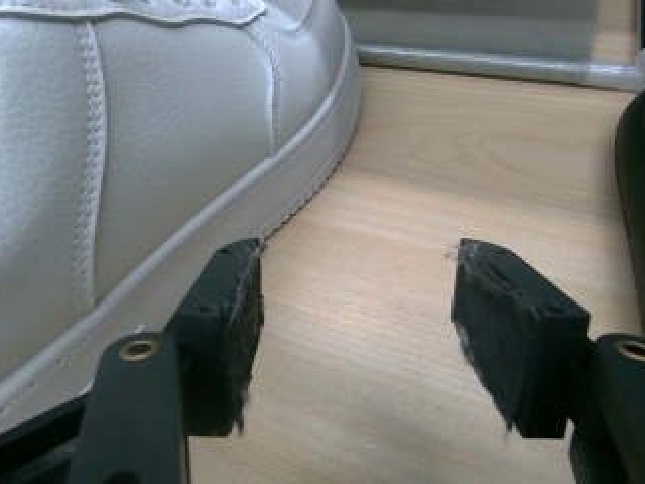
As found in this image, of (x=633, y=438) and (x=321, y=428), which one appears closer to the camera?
(x=633, y=438)

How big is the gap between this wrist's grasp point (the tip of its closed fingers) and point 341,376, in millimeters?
40

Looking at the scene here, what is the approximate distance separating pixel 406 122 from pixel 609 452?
0.18m

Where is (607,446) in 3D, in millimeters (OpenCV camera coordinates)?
(41, 30, 63)

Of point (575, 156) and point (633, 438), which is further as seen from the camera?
point (575, 156)

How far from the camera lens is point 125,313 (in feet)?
0.40

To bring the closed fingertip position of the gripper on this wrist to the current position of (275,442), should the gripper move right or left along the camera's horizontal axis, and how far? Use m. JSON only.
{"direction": "left", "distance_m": 0.022}

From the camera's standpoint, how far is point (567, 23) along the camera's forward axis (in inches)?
10.29

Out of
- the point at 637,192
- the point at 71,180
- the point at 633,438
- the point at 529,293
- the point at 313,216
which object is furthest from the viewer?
the point at 313,216

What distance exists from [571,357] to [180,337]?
62mm

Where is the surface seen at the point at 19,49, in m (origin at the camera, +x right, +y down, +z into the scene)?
(-0.064, -0.041, 0.092)

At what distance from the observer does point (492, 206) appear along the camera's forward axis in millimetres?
176

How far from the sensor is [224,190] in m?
0.15

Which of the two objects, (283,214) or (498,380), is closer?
(498,380)

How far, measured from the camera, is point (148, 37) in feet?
0.39

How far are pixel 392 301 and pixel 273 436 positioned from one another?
0.192 ft

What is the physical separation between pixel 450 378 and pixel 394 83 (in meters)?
0.18

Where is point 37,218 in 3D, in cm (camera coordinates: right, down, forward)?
(-6.2, -0.5, 9.4)

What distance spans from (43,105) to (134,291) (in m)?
0.05

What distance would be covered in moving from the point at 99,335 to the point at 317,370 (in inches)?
2.51

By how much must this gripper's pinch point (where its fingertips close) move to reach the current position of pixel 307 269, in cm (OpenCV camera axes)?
(-1.4, 0.2, 5.3)

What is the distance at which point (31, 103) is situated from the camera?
9.2 centimetres

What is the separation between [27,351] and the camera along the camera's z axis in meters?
0.10

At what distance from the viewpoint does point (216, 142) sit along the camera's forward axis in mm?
138

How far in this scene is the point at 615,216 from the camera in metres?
0.17

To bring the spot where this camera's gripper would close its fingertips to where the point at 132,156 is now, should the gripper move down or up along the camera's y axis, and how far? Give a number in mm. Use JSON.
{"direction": "up", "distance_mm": 31}

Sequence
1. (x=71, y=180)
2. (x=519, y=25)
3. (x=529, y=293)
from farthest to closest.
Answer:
(x=519, y=25) > (x=71, y=180) > (x=529, y=293)
